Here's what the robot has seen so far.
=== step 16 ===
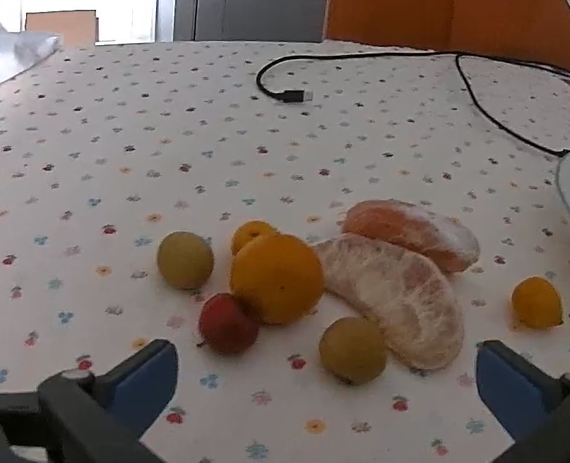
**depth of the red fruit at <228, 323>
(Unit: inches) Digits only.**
7.9

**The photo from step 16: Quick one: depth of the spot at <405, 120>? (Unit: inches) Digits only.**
16.2

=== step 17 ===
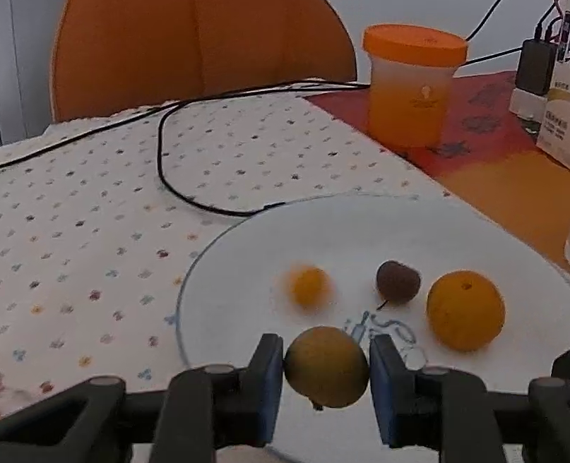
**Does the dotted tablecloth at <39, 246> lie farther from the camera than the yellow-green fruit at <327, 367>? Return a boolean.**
true

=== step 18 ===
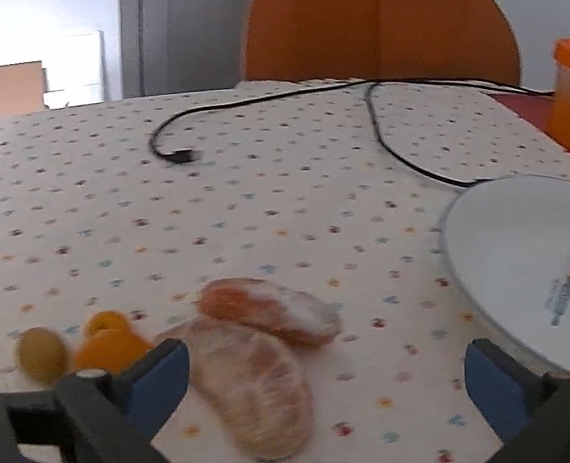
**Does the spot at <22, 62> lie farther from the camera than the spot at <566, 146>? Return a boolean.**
true

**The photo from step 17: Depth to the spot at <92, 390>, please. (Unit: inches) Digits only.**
3.6

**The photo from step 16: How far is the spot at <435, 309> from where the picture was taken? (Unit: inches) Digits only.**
8.7

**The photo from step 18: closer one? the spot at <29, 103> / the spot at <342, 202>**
spot at <342, 202>

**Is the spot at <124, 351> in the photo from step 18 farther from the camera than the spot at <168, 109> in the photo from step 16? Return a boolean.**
false

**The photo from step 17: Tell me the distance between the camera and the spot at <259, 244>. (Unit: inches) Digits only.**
11.6

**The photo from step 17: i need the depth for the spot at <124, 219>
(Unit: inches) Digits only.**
14.4

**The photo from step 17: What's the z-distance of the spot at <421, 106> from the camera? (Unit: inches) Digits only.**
18.5

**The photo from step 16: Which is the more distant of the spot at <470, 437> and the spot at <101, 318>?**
spot at <101, 318>

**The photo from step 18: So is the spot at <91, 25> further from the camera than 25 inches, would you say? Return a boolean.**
true

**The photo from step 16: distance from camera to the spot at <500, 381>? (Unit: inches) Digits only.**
4.8

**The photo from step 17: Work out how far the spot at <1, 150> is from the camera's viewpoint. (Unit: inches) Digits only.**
18.4

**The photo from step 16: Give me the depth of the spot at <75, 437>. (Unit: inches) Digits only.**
2.9

